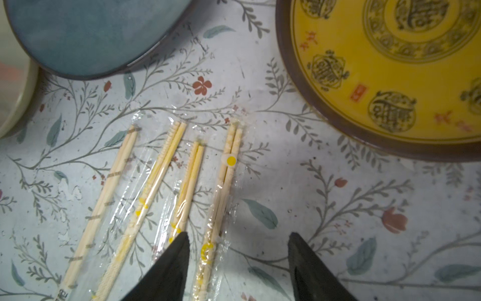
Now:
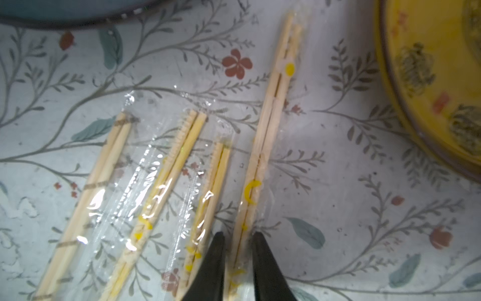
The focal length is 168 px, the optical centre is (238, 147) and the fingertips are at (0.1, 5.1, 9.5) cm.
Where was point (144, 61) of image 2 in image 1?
[146, 92]
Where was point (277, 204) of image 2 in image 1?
[236, 188]
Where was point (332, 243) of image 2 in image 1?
[285, 224]
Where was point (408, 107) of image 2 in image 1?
[321, 100]
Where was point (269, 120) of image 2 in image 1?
[225, 121]
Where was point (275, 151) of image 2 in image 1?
[231, 145]
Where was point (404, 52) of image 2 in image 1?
[317, 58]
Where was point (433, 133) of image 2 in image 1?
[349, 119]
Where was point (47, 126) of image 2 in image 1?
[92, 138]
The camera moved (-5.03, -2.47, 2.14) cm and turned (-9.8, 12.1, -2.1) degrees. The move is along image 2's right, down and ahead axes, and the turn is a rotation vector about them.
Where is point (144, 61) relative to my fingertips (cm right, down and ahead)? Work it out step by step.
In image 1: (146, 92)
Lens distortion: small
Corrected for the turn = (146, 92) rotated by (9.8, -12.1, 2.1) degrees = (85, 40)
Parallax in x = 85 - 144 = -59 px
Pixels from centre = 85 - 238 = -153 px
Depth = (focal length · move right - pixels from centre · move ahead) / parallax = (168 · (-5.03) - (-153) · 2.14) / (-59) = (-845.04 - (-327.42)) / (-59) = -517.62 / (-59) = 8.8 cm
Right of the camera ≈ -4.9 cm
Down from the camera ≈ -4.2 cm
From the fingertips = (right, down, depth) - fingertips = (-4.9, -4.2, 8.8) - (0.1, 5.1, 9.5) = (-5.0, -9.3, -0.7) cm
Would the fingertips close on that exact spot? no
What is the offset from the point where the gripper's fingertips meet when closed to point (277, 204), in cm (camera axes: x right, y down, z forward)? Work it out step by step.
In image 1: (236, 188)
Lens distortion: small
Corrected for the turn = (236, 188) rotated by (9.8, -12.1, 2.1) degrees = (199, 158)
Parallax in x = 199 - 277 = -78 px
Pixels from centre = 199 - 238 = -39 px
Depth = (focal length · move right - pixels from centre · move ahead) / parallax = (168 · (-5.03) - (-39) · 2.14) / (-78) = (-845.04 - (-83.46)) / (-78) = -761.58 / (-78) = 9.8 cm
Right of the camera ≈ 2.3 cm
Down from the camera ≈ 3.1 cm
From the fingertips = (right, down, depth) - fingertips = (2.3, 3.1, 9.8) - (0.1, 5.1, 9.5) = (2.2, -2.0, 0.3) cm
Would the fingertips close on that exact spot? maybe
